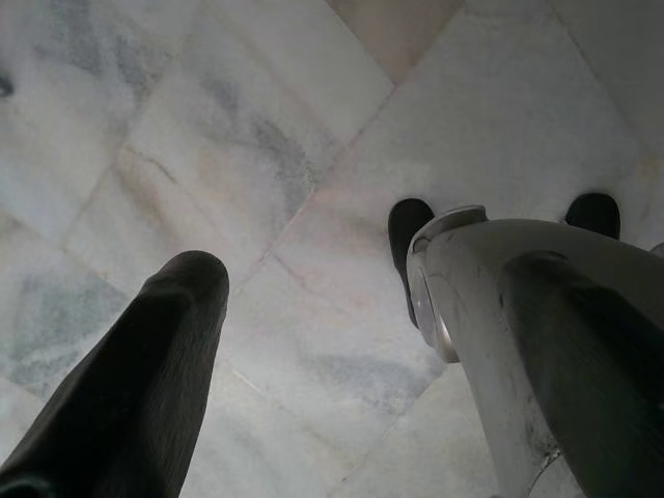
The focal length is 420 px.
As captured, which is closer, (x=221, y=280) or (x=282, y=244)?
(x=221, y=280)

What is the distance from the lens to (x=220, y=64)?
0.535 m

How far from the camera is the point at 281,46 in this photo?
1.718ft

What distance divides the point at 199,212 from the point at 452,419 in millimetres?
450

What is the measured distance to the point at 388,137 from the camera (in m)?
0.531

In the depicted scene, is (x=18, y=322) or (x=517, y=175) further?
(x=18, y=322)

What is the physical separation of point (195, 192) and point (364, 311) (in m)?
0.279

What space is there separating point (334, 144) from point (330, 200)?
0.235ft

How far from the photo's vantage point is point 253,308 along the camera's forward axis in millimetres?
591

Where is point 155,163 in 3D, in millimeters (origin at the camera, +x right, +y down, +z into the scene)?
(-242, -113, 566)

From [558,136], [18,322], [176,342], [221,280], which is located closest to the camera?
[176,342]

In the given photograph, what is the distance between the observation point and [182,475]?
0.074 metres

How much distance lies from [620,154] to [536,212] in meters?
0.115

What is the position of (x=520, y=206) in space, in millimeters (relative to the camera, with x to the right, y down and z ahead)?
(232, -51, 532)

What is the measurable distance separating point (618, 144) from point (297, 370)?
1.650 feet

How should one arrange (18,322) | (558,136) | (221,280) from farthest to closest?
(18,322) → (558,136) → (221,280)

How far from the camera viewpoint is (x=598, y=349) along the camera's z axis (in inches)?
2.62

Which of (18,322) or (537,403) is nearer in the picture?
(537,403)

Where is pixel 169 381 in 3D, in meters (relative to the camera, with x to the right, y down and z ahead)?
(-0.025, 0.020, 0.064)

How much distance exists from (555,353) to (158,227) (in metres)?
0.581

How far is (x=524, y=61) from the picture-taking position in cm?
49.8

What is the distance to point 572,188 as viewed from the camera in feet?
1.711

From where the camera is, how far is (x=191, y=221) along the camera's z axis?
57.7cm
